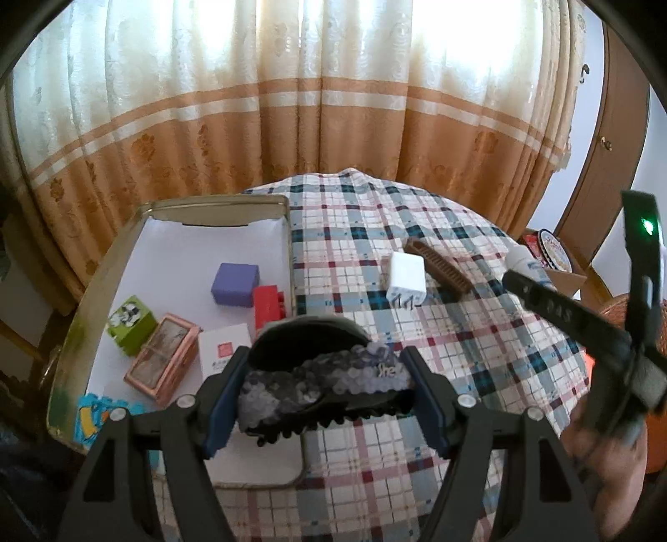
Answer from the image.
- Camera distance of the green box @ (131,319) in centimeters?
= 16.2
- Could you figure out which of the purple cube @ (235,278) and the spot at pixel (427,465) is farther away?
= purple cube @ (235,278)
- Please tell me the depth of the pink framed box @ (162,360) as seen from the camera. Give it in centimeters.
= 15.9
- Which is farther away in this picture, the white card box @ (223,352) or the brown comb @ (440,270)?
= brown comb
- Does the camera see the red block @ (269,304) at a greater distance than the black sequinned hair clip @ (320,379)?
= yes
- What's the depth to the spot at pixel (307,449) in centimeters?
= 15.5
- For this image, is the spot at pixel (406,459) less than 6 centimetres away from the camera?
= no
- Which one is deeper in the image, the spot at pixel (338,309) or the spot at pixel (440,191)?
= spot at pixel (440,191)
